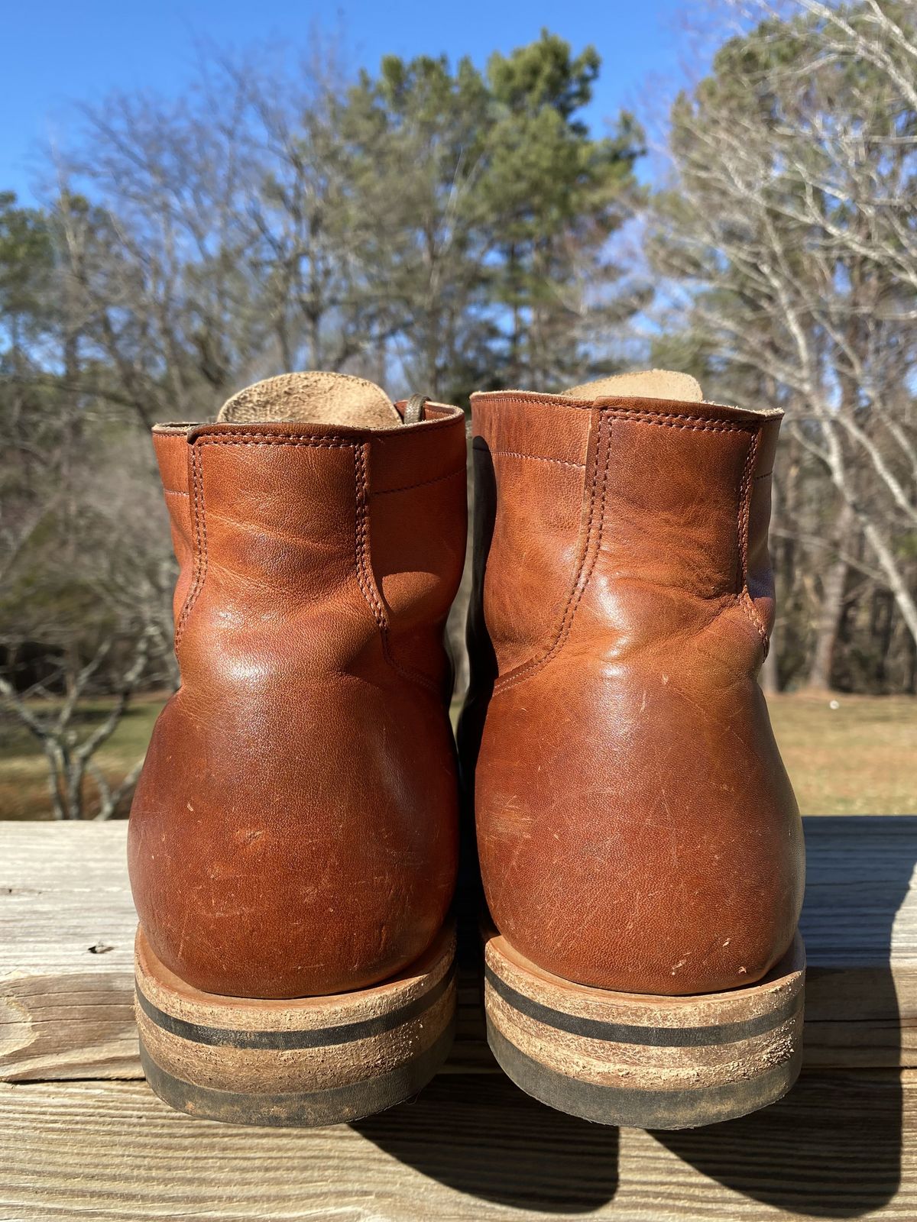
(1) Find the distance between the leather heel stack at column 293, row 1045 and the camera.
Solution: 22 centimeters.
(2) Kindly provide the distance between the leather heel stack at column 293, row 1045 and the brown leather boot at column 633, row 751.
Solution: 10 centimeters.
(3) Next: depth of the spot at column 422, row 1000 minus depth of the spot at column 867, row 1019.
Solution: -5 centimeters.
